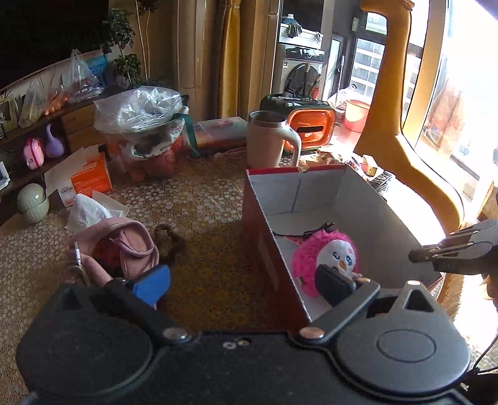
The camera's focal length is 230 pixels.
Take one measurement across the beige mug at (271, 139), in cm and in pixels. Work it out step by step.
Actual span: about 12.3 cm
Edges: (246, 139), (300, 139)
Span in pixels = 300 - 246 = 54 px
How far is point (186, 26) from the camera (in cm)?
120.9
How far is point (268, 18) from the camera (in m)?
1.200
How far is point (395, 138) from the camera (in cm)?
81.8
